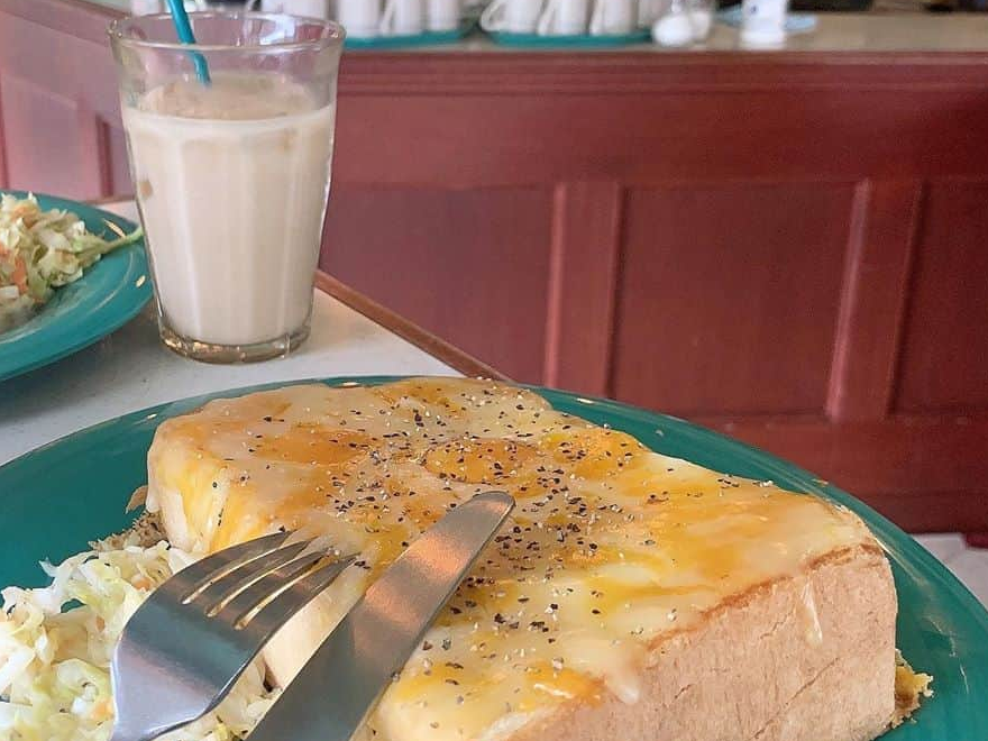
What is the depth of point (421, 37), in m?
2.691
